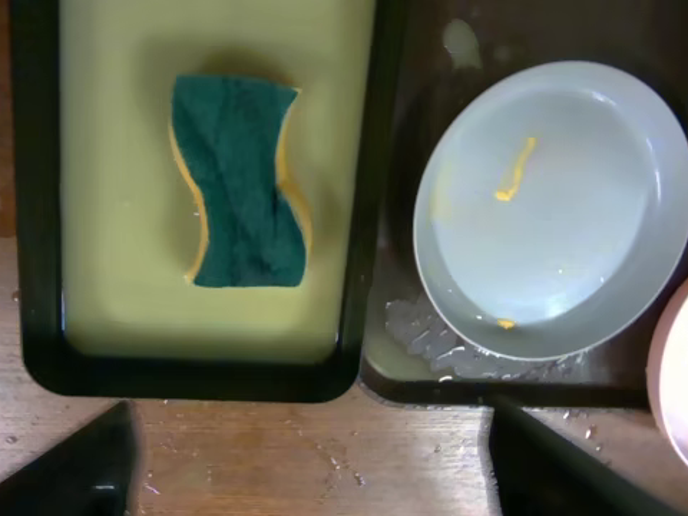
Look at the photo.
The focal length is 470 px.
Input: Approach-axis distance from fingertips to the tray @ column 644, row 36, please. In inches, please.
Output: 10
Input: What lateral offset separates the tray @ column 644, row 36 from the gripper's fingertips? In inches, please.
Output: 8 right
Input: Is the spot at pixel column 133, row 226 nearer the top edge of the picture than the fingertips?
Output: yes
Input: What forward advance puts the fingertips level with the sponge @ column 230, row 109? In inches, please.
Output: 7
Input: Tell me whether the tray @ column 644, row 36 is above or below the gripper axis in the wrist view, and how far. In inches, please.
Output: 3 up
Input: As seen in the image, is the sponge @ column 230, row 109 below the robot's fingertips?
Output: no
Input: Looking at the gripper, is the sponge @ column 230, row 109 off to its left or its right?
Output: left
